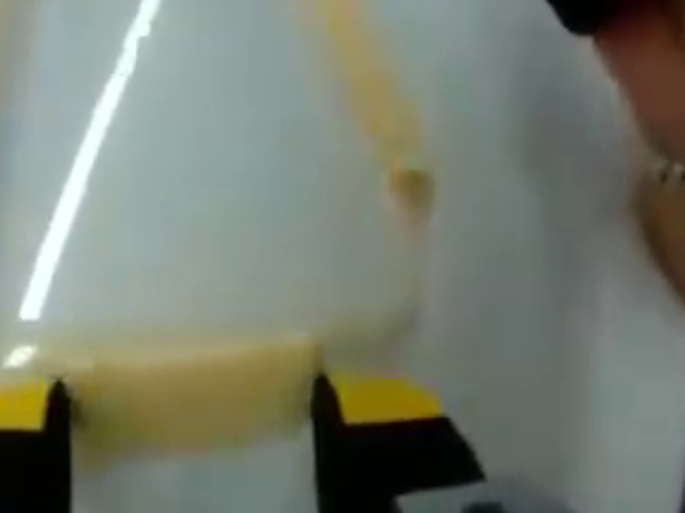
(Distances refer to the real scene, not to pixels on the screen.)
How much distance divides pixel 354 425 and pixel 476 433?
0.212 feet

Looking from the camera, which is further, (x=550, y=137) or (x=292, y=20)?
(x=550, y=137)

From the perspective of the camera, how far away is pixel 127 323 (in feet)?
0.38

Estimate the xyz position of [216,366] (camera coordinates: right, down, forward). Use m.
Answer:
(-0.030, 0.028, 0.120)

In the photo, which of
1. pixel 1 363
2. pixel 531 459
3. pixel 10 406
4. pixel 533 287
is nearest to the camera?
pixel 10 406

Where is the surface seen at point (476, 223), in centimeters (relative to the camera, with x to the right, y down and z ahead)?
(4.5, -0.9, 16.6)

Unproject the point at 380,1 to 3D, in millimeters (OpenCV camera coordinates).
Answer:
(21, -105, 195)

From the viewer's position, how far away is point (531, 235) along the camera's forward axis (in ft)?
0.56

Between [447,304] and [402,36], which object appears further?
[402,36]

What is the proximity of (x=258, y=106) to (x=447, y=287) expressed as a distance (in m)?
0.08

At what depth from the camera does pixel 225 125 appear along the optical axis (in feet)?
0.48

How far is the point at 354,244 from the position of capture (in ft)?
0.46

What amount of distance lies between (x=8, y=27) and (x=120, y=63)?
0.05 m

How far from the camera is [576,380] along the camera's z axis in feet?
0.51

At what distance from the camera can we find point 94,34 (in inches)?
5.57

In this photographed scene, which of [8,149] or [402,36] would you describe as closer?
[8,149]

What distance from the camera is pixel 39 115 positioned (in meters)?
0.13

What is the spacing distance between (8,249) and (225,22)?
10.5 centimetres

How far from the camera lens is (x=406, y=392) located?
0.341 ft

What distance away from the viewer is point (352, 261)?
13.9 cm

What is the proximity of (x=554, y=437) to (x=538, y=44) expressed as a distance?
16.8 cm

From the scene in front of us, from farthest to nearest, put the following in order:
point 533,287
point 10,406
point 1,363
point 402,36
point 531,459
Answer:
1. point 402,36
2. point 533,287
3. point 531,459
4. point 1,363
5. point 10,406

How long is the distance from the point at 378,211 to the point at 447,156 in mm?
42
